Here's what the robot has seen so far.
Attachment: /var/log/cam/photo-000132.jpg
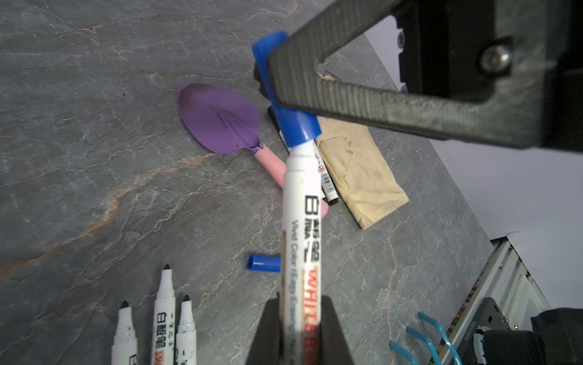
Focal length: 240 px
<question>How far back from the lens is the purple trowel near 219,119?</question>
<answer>Roughly 246 millimetres</answer>
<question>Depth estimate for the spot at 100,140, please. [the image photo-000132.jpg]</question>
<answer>Roughly 204 millimetres</answer>
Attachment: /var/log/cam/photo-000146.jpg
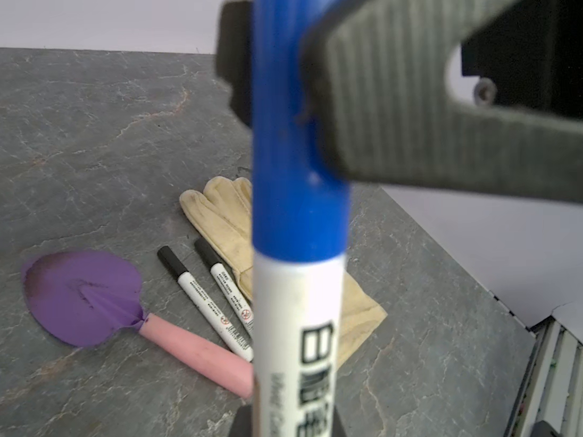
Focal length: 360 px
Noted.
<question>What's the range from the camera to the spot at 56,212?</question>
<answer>Roughly 332 millimetres</answer>
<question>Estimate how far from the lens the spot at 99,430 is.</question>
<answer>Roughly 240 millimetres</answer>
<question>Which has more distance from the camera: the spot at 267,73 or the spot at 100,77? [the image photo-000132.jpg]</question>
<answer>The spot at 100,77</answer>
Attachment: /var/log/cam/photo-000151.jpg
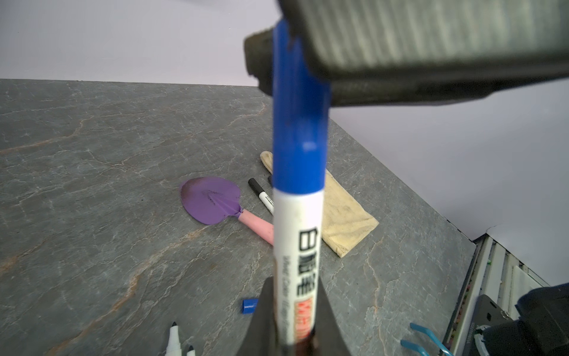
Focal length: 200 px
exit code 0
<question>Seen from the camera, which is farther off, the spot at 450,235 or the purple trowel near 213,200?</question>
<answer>The spot at 450,235</answer>
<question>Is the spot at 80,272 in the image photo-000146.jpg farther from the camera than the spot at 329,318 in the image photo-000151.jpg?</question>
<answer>Yes</answer>
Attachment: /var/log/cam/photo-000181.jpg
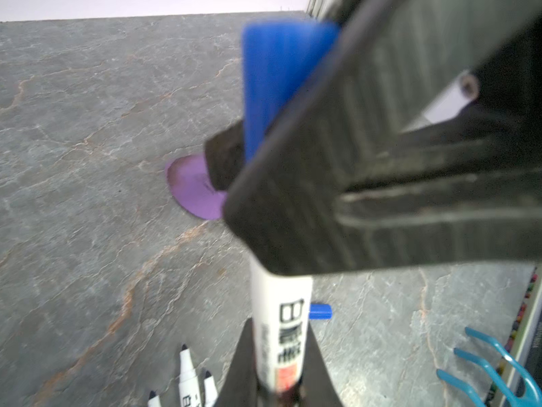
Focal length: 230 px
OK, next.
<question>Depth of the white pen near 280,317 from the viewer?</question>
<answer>Roughly 53 millimetres</answer>
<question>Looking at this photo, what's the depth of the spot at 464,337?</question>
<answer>Roughly 258 millimetres</answer>
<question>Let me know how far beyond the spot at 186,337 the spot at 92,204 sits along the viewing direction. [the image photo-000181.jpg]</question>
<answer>Roughly 35 millimetres</answer>
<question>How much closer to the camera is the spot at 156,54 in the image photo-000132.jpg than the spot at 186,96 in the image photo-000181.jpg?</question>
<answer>73 millimetres</answer>
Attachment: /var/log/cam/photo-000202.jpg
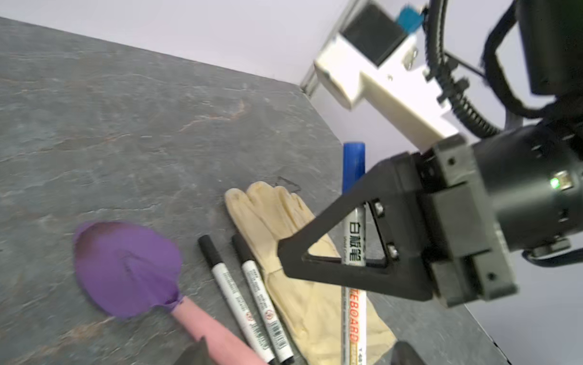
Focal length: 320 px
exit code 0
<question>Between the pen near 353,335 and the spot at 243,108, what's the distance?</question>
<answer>Roughly 470 millimetres</answer>
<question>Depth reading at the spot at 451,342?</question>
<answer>Roughly 457 millimetres</answer>
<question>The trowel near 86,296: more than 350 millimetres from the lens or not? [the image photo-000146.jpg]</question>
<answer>No</answer>
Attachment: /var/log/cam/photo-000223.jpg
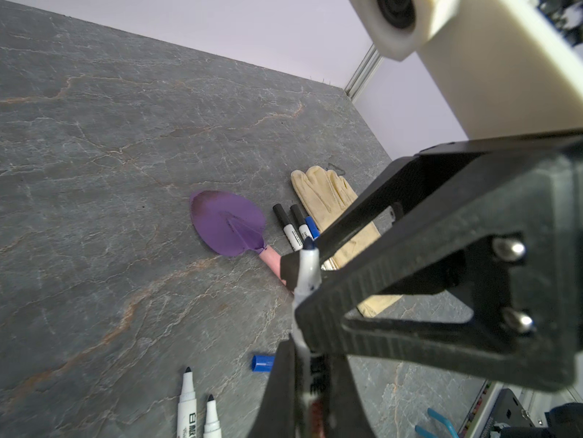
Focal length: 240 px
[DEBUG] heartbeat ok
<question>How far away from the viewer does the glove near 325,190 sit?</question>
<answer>Roughly 418 millimetres</answer>
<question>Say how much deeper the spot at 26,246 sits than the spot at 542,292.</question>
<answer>Roughly 161 millimetres</answer>
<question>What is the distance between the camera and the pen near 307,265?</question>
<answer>Roughly 91 millimetres</answer>
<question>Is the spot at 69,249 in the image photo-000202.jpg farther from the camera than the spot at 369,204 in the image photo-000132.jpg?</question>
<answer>No</answer>
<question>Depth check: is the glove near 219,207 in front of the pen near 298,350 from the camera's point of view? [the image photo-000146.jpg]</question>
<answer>No</answer>
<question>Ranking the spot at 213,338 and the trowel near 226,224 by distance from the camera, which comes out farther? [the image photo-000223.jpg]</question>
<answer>The trowel near 226,224</answer>
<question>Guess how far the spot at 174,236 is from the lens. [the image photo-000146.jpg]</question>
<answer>Roughly 373 millimetres</answer>
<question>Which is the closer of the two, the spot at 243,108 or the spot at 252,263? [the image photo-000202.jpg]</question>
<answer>The spot at 252,263</answer>
